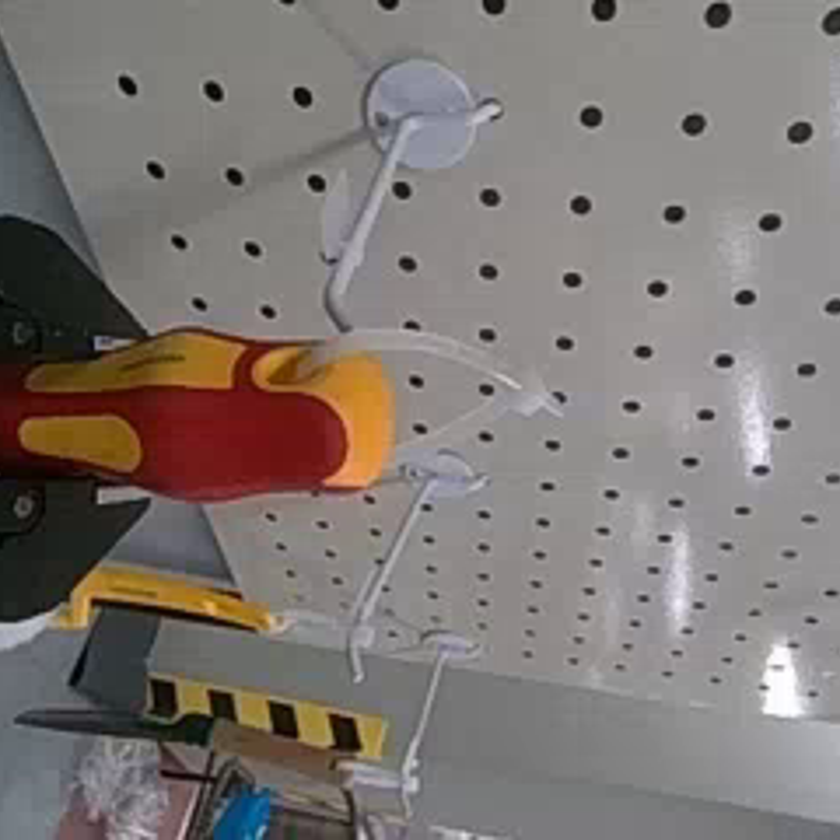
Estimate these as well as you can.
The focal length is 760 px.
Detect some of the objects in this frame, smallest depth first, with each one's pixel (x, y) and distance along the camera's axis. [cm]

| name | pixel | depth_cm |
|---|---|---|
| white pegboard hook | [418, 113] | 22.4 |
| yellow tool | [148, 589] | 31.4 |
| clear plastic bag | [120, 782] | 231.0 |

